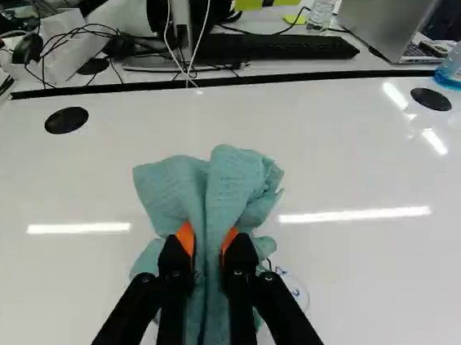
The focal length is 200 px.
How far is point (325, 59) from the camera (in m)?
0.520
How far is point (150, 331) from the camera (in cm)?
21.3
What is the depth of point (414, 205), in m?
0.291
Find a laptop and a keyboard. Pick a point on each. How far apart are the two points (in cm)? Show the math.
Laptop: pixel (385, 19), depth ~ 48.6 cm
Keyboard: pixel (219, 48), depth ~ 49.2 cm
Gap across the image ~ 44.7 cm
Depth gap = 49.2 - 48.6 = 0.6 cm
Total distance = sqrt(gap across the image**2 + depth gap**2) = sqrt(44.7**2 + 0.6**2) = 44.7 cm
